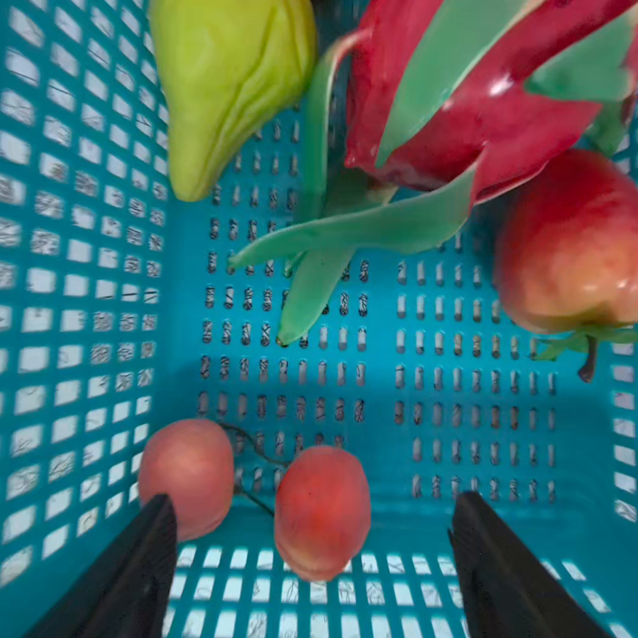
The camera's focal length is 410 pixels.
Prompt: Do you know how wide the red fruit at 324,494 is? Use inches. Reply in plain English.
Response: The span of the red fruit at 324,494 from edge to edge is 1.4 in.

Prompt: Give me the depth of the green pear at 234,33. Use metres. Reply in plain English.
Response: The distance between the lens and the green pear at 234,33 is 0.138 m.

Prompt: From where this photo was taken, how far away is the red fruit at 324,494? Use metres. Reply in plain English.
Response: Along the camera's viewing axis, the red fruit at 324,494 is 0.148 m out.

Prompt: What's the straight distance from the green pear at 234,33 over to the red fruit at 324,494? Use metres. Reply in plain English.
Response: Straight-line distance, the green pear at 234,33 to the red fruit at 324,494: 0.153 m.

